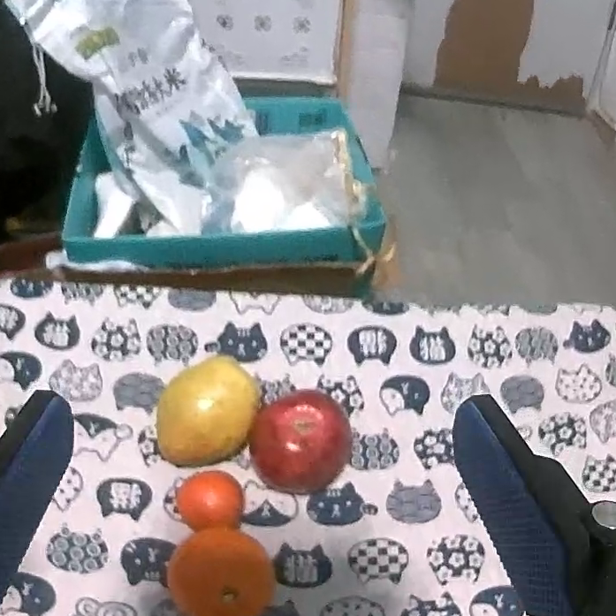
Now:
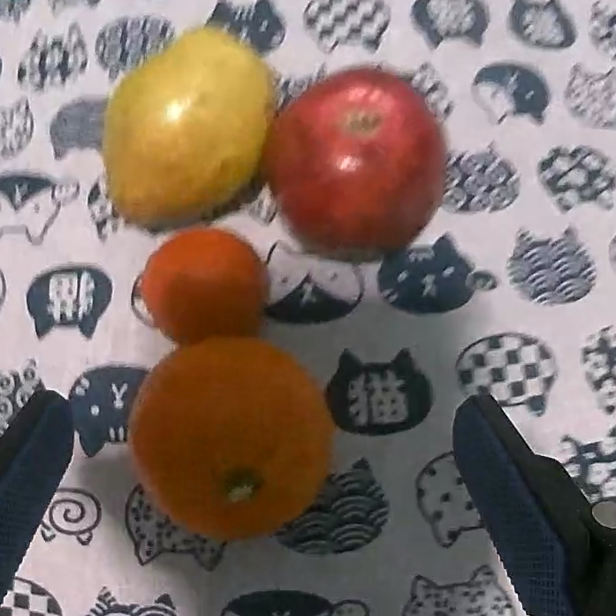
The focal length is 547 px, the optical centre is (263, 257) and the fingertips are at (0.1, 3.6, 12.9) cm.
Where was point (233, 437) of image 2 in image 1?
[228, 567]
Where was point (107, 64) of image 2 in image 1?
[153, 353]
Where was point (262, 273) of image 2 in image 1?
[241, 496]
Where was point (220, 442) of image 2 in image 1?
[221, 569]
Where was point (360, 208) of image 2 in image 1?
[298, 470]
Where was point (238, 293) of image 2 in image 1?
[227, 505]
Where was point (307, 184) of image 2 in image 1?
[271, 453]
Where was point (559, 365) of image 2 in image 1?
[411, 557]
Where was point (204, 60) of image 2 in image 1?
[223, 381]
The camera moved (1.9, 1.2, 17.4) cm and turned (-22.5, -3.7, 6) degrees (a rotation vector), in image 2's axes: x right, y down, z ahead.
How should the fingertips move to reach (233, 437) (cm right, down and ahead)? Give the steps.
Same point in image 1: (228, 567)
Lens distortion: too large to triangulate
Depth by eye ≈ 14.2 cm
Right of the camera ≈ -0.8 cm
Down from the camera ≈ 4.9 cm
Offset = (right, down, depth) − fingertips = (-0.8, 4.9, 14.2) − (0.1, 3.6, 12.9) = (-0.9, 1.3, 1.3) cm
If I closed now, would that point be between the fingertips? maybe
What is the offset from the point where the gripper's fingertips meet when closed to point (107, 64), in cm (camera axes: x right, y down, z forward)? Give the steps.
Same point in image 1: (153, 353)
Lens distortion: too large to triangulate
Depth by eye ≈ 25.9 cm
Right of the camera ≈ -8.0 cm
Down from the camera ≈ -9.9 cm
Offset = (right, down, depth) − fingertips = (-8.0, -9.9, 25.9) − (0.1, 3.6, 12.9) = (-8.1, -13.5, 13.0) cm
If I closed now, would that point be between the fingertips? no
